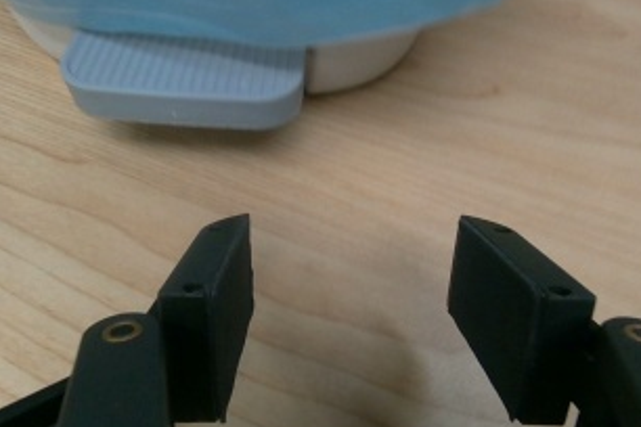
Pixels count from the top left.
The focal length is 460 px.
the grey pedal len: 6.3 centimetres
